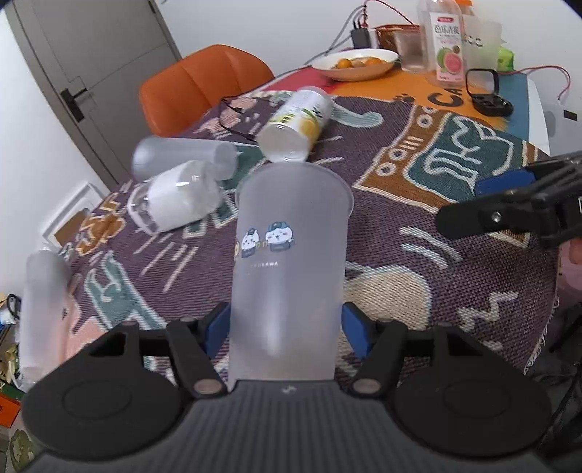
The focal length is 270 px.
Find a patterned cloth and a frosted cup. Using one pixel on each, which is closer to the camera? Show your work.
Patterned cloth: pixel (407, 160), depth: about 26.9 cm
Frosted cup: pixel (294, 207), depth: about 14.8 cm
Compare the depths: 14.8 < 26.9
Closer: frosted cup
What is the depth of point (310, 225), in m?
0.14
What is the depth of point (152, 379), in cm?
5.7
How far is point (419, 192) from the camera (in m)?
0.24
